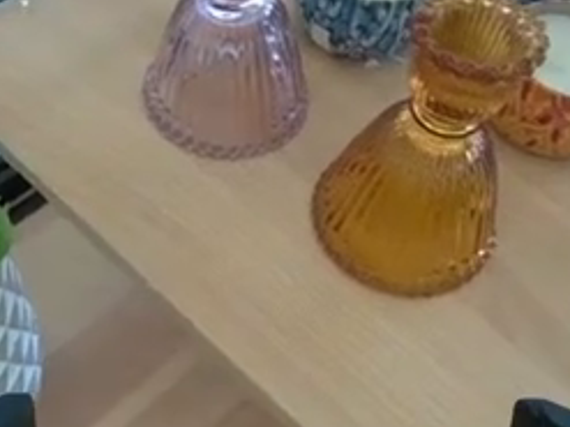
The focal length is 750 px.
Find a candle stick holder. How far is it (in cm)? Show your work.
Position in the image: (407, 188)
Opposite edges: (365, 283), (525, 13)
Apparent span = sqrt((525 - 365)**2 + (283 - 13)**2) = 314 px
True span ~ 10.2 cm
Distance = focal length * true span / apparent span = 750 * 10.2 / 314 = 24.4 cm
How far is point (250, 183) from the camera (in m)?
0.30
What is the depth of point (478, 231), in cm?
26.6
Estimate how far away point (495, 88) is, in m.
0.21
